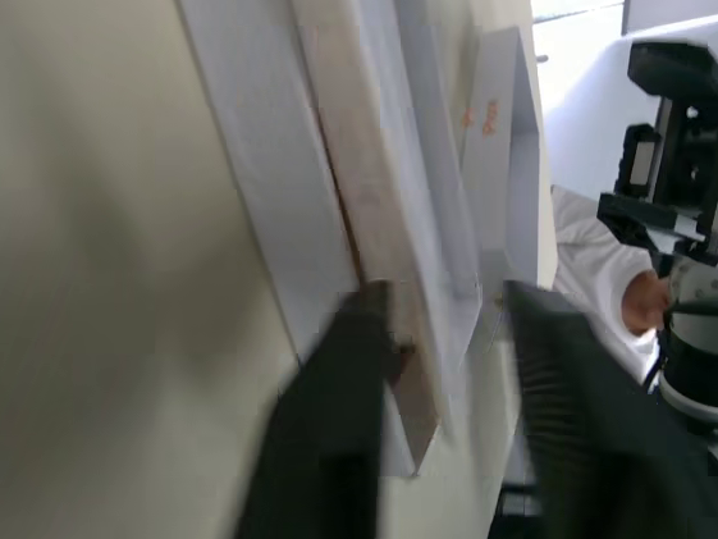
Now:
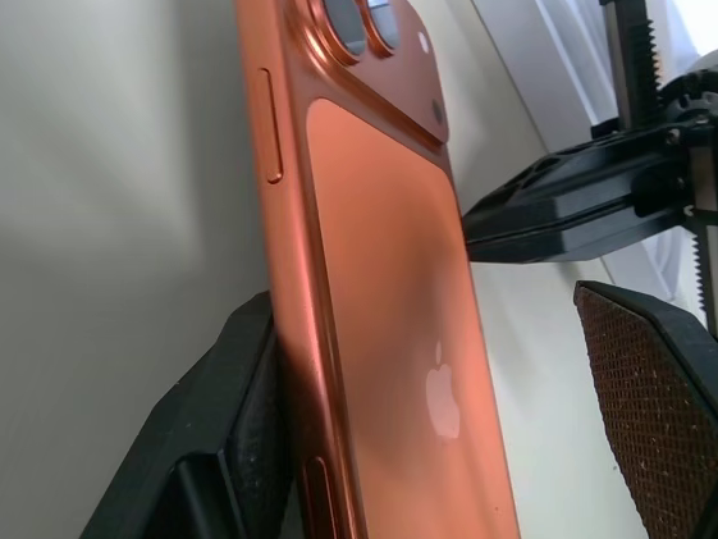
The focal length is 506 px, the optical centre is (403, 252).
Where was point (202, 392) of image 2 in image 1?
on the gripper
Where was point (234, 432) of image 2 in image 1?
on the gripper
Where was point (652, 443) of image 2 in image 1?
on the gripper
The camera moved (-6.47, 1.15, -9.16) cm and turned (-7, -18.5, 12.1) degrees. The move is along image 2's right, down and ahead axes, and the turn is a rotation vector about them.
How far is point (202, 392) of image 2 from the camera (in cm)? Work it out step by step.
In image 1: it moves with the camera, so can't triangulate
Estimated depth ≈ 6.6 cm
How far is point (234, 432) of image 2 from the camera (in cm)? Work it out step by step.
In image 1: it moves with the camera, so can't triangulate
Estimated depth ≈ 6.1 cm
